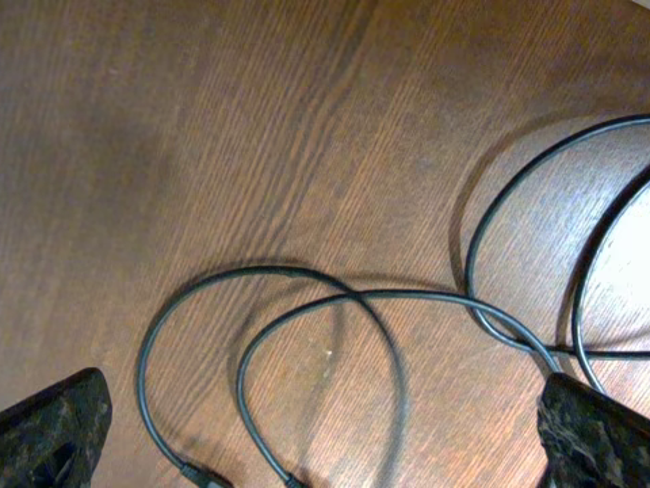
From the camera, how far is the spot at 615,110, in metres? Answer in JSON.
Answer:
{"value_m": 0.247}
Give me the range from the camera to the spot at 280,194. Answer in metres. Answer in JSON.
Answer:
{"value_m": 0.278}
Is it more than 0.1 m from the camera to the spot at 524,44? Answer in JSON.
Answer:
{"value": true}
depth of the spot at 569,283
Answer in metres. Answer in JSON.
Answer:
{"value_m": 0.272}
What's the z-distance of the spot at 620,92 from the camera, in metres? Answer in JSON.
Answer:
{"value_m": 0.244}
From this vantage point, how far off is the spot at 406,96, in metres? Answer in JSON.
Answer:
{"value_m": 0.257}
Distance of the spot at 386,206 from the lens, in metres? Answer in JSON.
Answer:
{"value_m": 0.273}
